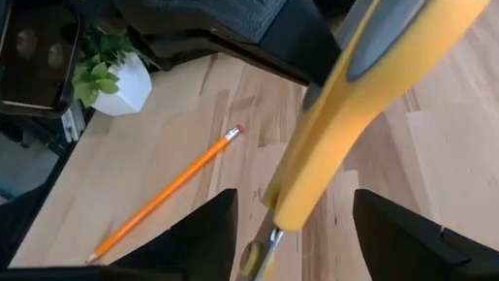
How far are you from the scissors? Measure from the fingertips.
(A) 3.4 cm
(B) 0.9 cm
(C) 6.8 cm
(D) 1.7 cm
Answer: C
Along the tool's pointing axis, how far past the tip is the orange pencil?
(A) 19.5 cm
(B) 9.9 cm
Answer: A
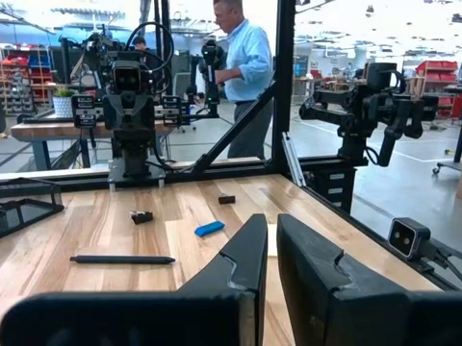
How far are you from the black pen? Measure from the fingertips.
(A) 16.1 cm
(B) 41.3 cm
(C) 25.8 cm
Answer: B
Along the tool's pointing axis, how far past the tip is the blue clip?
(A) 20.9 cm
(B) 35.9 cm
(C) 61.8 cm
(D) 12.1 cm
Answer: B
